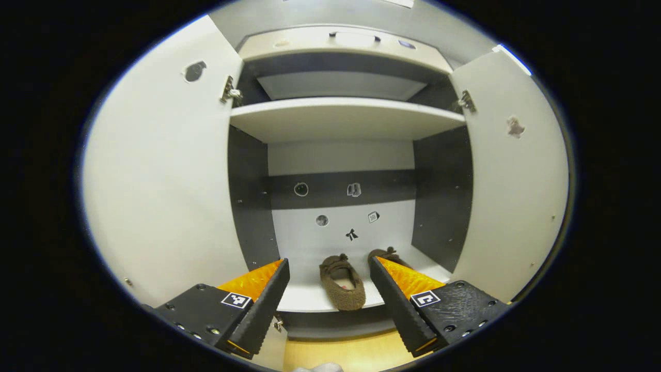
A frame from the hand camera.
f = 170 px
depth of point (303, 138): 44.8 cm.
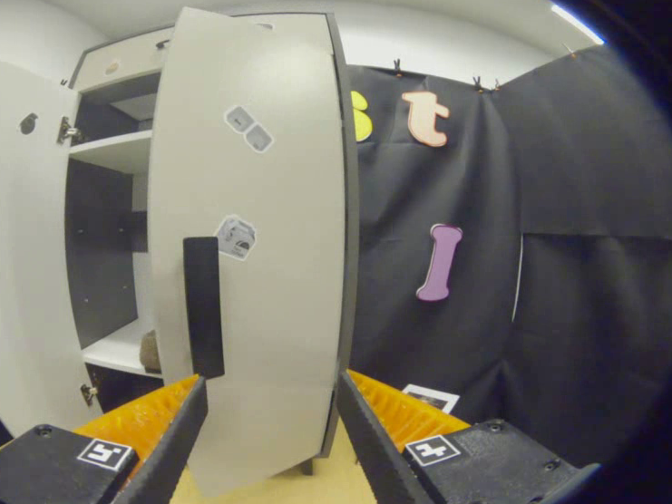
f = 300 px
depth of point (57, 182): 29.3 cm.
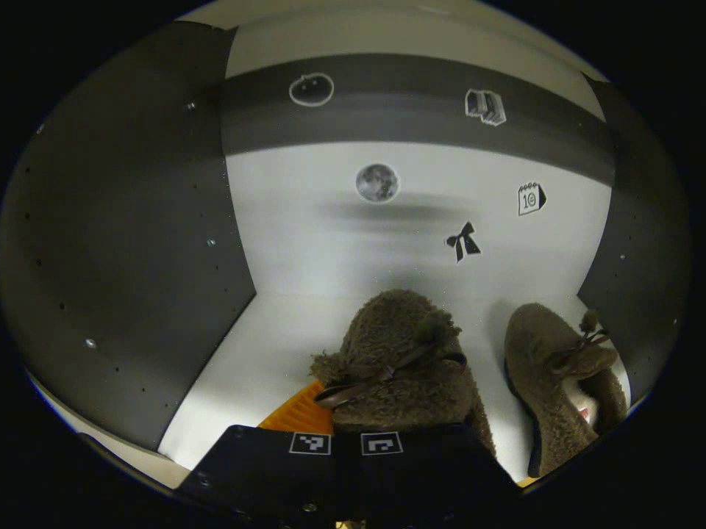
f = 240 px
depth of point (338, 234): 21.4 cm.
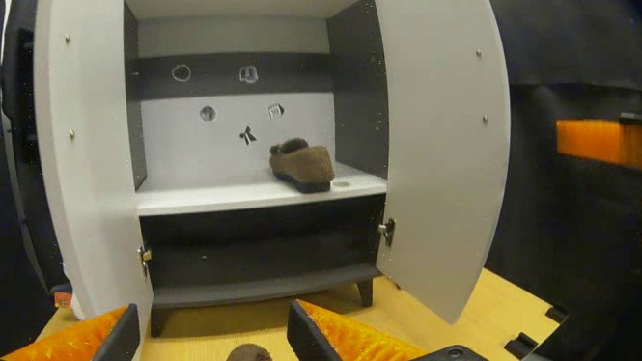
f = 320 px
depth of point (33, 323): 61.0 cm.
